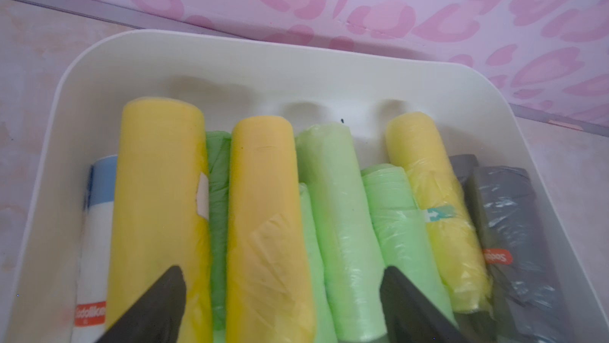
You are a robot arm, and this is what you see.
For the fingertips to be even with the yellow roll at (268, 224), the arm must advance 42 millimeters.
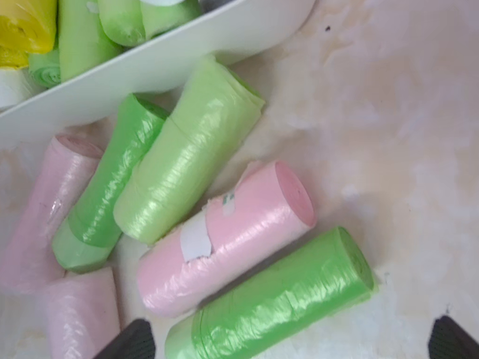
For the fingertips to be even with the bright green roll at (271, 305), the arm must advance 75 millimeters.
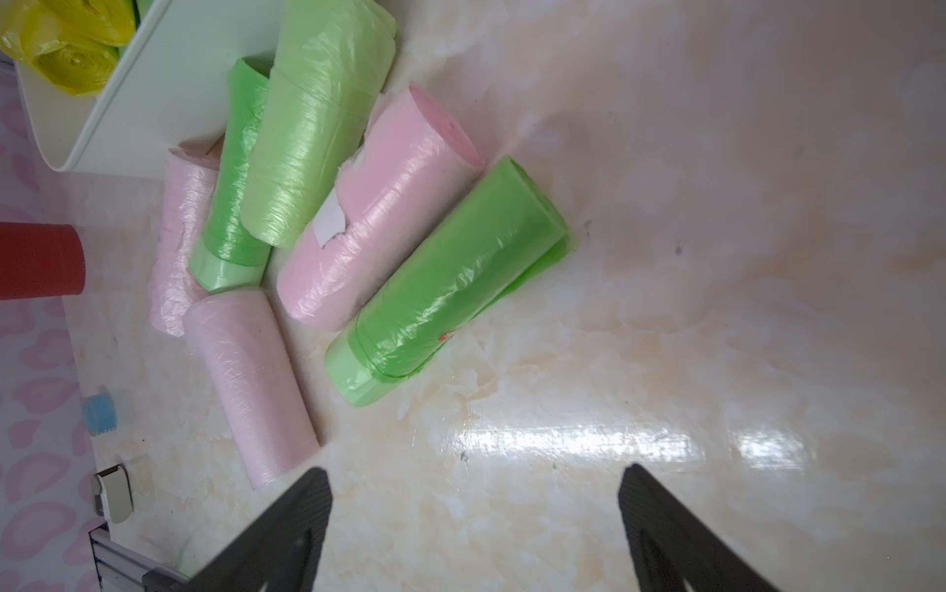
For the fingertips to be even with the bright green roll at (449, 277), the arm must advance 77 millimeters.
